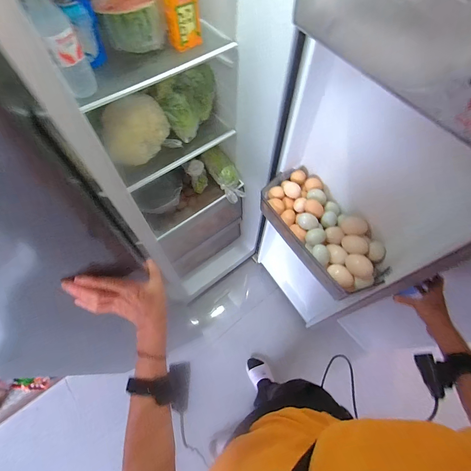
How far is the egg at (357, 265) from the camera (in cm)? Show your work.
Endpoints: (346, 266), (373, 266)
Physical size ~ 6.3 cm
Apparent size = 373 - 346 = 27 px
Focal length ~ 260 px
Depth = focal length * physical size / apparent size = 260 * 6.3 / 27 = 60.7 cm
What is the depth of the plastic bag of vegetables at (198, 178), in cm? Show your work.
Endpoints: (191, 160), (204, 190)
Physical size ~ 12.8 cm
Apparent size = sqrt((204 - 191)**2 + (190 - 160)**2) = 33 px
Depth = focal length * physical size / apparent size = 260 * 12.8 / 33 = 100.8 cm
